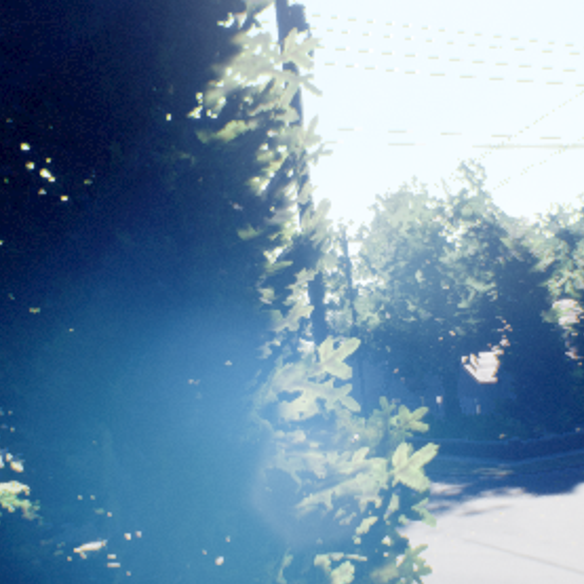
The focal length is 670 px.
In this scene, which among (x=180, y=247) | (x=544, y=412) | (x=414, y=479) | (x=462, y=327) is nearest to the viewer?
(x=414, y=479)

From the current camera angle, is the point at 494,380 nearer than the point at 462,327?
No

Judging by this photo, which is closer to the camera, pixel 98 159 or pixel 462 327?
pixel 98 159

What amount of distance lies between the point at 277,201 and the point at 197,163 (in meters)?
1.61

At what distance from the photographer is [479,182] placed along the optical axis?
34.0 metres

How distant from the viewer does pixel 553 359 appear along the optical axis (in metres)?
30.3

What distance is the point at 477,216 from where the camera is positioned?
35386 mm

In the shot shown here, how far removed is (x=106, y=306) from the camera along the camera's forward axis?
536 cm

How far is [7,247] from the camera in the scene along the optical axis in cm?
557

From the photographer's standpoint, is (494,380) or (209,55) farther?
(494,380)

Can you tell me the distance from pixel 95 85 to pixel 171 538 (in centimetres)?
412

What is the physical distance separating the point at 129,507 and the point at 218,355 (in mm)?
1501

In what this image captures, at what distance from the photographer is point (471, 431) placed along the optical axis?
1240 inches

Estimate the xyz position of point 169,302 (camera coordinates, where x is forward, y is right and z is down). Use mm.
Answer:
(5632, -985, 99)

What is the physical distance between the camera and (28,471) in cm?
644

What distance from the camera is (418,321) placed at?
35268 millimetres

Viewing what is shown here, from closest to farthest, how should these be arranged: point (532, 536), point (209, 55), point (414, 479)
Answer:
point (414, 479)
point (209, 55)
point (532, 536)

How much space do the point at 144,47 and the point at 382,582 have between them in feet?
18.0

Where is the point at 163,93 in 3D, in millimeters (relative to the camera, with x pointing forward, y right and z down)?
(5620, -1016, -1585)

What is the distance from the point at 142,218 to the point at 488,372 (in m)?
42.3

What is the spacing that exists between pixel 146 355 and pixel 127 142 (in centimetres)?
217

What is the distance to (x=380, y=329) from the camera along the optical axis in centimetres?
3537

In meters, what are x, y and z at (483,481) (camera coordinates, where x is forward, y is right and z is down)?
(23.78, 7.02, 6.93)
